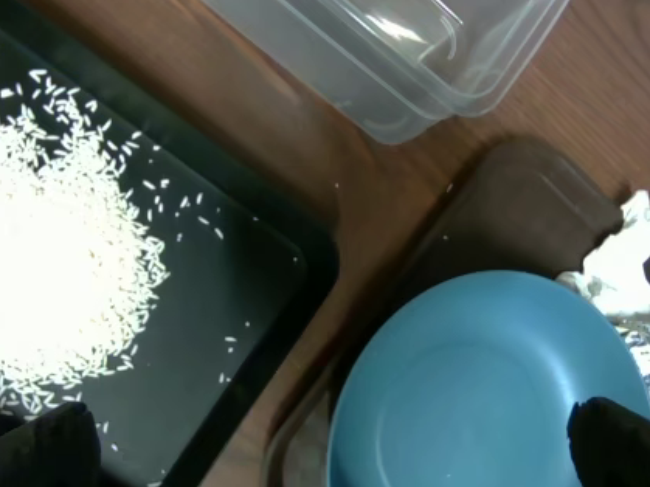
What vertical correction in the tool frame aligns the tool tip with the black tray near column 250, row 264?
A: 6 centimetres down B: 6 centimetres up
A: 6 centimetres down
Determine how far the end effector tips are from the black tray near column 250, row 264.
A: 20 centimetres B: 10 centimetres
A: 20 centimetres
